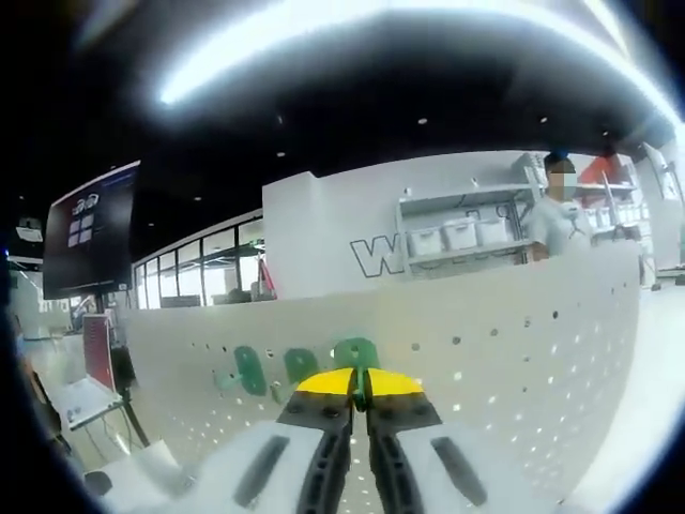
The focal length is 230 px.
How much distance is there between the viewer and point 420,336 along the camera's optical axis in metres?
0.128

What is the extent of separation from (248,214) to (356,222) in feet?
7.045

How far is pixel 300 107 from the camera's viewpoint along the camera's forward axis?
1.747 meters

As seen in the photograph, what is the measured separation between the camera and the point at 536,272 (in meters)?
0.115

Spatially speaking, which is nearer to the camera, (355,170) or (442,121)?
(442,121)

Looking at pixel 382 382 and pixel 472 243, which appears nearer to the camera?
pixel 382 382

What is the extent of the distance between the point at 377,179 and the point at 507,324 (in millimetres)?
2822

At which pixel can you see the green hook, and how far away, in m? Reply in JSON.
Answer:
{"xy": [354, 354], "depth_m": 0.126}

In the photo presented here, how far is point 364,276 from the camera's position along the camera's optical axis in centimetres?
269.0

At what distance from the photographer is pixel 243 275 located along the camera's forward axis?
3.634 metres

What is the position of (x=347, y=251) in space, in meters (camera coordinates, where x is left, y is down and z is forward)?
(0.114, -0.147, 2.748)

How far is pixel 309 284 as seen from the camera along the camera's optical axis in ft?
8.641

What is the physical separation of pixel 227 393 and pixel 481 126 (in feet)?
9.824

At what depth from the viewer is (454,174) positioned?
2486 mm

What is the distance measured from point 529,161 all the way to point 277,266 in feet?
10.877

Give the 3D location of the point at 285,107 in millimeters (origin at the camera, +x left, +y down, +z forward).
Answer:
(680, -1480, 1702)

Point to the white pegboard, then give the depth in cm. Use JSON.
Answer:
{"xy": [514, 353], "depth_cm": 11.4}

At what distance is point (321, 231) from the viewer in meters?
2.745

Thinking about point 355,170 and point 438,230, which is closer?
point 438,230
